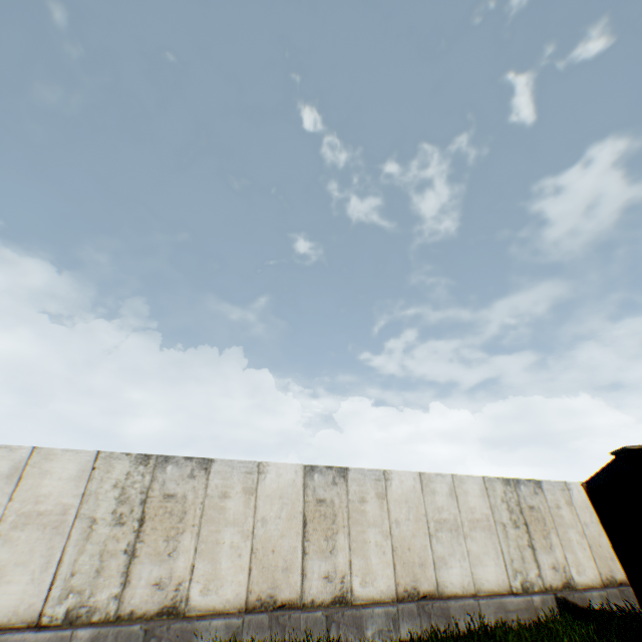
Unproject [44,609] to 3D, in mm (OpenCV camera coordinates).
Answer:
(-5031, 5250, 5844)

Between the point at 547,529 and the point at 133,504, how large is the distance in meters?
12.1

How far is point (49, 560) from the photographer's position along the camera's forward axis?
20.3 feet

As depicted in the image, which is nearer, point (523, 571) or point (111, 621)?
point (111, 621)

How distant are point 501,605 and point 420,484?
3.43 meters

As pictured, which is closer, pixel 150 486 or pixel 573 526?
pixel 150 486

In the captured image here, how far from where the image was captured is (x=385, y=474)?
937cm

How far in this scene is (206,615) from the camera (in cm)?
654

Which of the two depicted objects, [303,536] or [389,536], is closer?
[303,536]

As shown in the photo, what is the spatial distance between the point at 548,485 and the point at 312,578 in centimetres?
895

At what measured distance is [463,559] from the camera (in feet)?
29.2

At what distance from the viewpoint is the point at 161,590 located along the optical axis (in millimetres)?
6496

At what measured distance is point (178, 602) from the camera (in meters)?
6.49

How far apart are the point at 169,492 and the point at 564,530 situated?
1221 cm

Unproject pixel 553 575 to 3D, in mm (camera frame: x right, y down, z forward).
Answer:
(6918, 7575, 9562)

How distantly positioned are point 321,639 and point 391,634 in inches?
68.0

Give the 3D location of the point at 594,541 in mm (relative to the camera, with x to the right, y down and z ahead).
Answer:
(9094, 7326, 10680)

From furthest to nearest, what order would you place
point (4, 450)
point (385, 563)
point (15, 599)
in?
point (385, 563)
point (4, 450)
point (15, 599)

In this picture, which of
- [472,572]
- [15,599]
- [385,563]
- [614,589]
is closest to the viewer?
[15,599]

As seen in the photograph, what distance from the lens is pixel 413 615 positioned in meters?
7.76

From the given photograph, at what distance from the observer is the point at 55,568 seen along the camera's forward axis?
6.15 metres

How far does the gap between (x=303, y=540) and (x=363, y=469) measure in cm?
241

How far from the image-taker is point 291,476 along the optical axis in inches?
333
